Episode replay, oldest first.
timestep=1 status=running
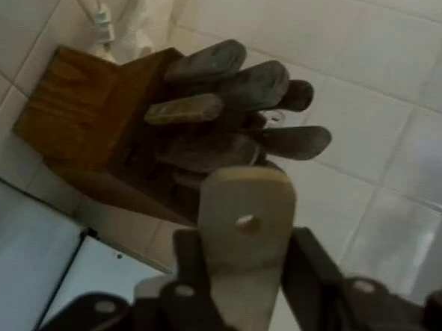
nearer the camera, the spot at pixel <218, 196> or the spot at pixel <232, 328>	The spot at pixel <232, 328>
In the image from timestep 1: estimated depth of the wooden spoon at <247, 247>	0.160 m
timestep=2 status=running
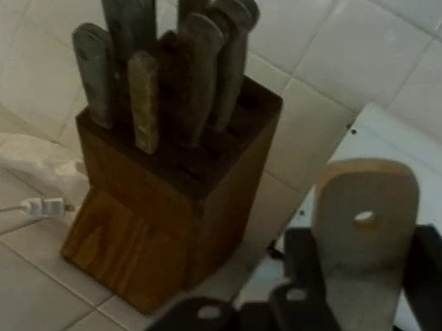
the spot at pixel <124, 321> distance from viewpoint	0.506 m
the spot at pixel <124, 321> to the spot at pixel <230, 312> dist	0.410 m
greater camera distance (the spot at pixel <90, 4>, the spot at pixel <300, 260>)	The spot at pixel <90, 4>
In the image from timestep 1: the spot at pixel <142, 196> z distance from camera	0.457 m
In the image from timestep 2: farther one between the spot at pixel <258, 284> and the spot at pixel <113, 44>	The spot at pixel <258, 284>
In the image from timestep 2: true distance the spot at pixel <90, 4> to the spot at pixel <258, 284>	0.383 m
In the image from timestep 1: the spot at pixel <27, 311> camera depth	0.701 m
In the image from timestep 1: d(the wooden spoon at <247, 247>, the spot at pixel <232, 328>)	0.058 m
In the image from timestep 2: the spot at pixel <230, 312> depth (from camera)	0.118 m
